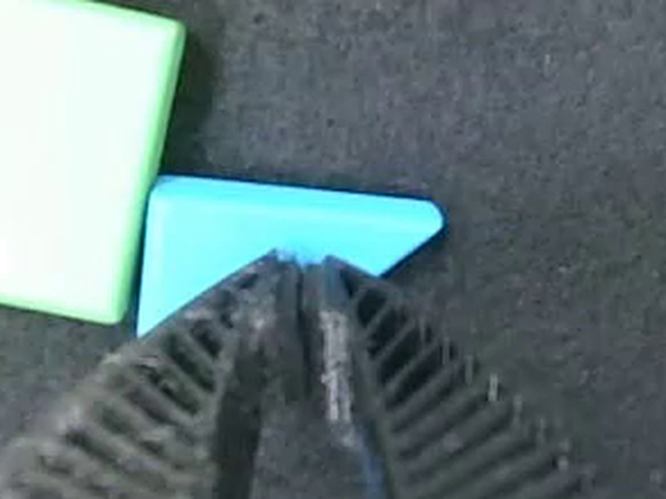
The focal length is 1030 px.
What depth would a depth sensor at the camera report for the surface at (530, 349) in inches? 5 inches.
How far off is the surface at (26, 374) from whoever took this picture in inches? 5 inches.
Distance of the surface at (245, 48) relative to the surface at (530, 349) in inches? 2 inches.
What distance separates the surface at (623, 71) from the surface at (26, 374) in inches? 3 inches.
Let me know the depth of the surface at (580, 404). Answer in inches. 5 inches.
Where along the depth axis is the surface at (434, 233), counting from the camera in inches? 5 inches.
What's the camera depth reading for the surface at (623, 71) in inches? 5 inches.
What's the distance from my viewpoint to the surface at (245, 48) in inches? 5 inches.
